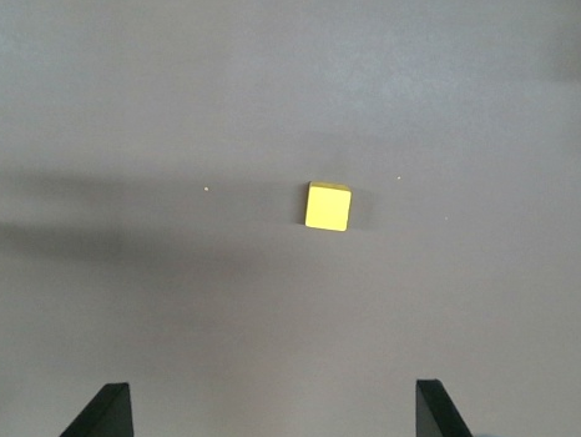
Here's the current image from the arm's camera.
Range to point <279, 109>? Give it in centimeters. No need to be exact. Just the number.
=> 59
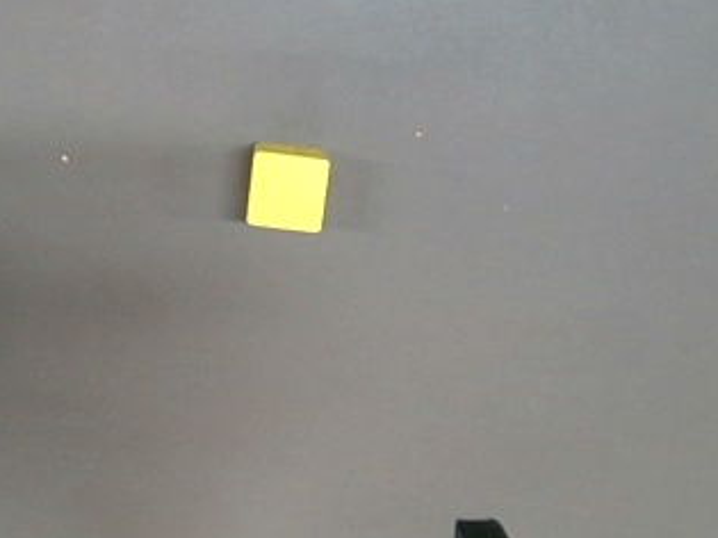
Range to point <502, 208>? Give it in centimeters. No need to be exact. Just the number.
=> 63
